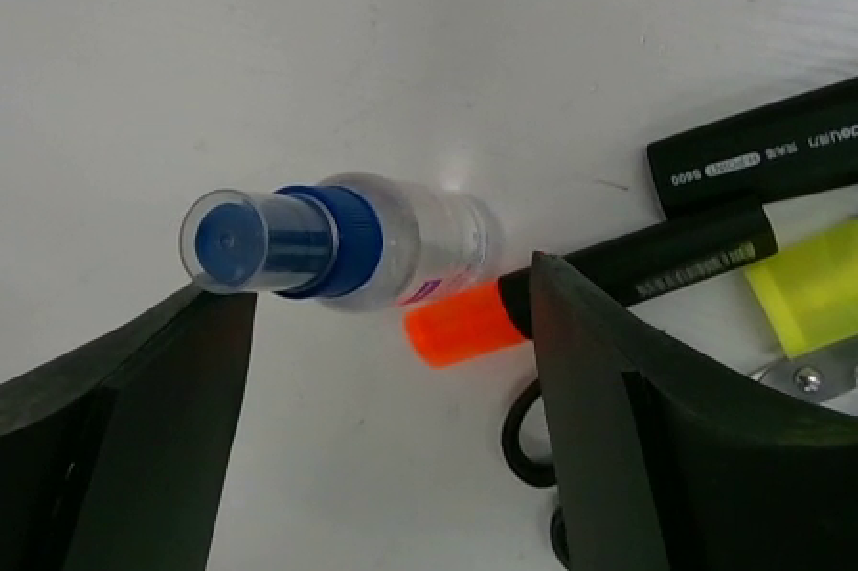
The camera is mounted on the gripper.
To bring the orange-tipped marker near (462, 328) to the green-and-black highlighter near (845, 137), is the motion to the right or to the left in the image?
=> right
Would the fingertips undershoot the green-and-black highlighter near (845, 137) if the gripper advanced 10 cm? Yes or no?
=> no
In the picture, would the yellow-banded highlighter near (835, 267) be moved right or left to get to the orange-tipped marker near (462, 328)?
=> left
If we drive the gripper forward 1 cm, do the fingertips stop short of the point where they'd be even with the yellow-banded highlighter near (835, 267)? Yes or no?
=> yes
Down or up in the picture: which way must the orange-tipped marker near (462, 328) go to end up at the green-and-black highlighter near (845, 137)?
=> up
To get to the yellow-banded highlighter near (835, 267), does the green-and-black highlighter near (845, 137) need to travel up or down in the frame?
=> down
